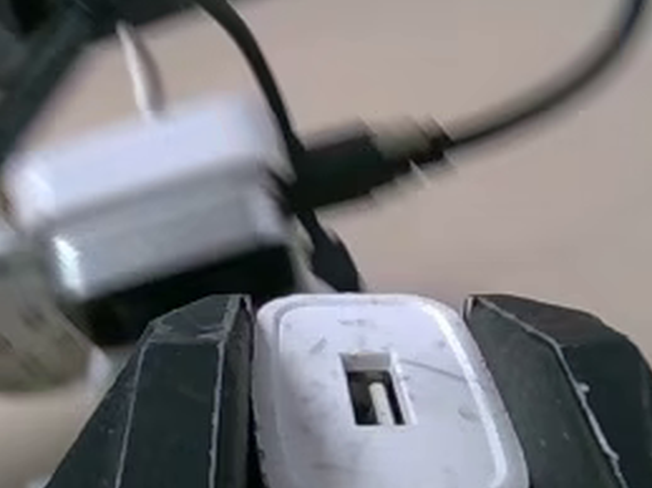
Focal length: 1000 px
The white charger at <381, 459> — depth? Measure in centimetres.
7.8
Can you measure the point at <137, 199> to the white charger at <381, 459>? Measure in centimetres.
10.3
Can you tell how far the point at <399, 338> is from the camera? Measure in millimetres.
93
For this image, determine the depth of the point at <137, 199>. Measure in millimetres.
171
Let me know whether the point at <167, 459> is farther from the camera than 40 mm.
yes
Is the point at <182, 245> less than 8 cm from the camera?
no
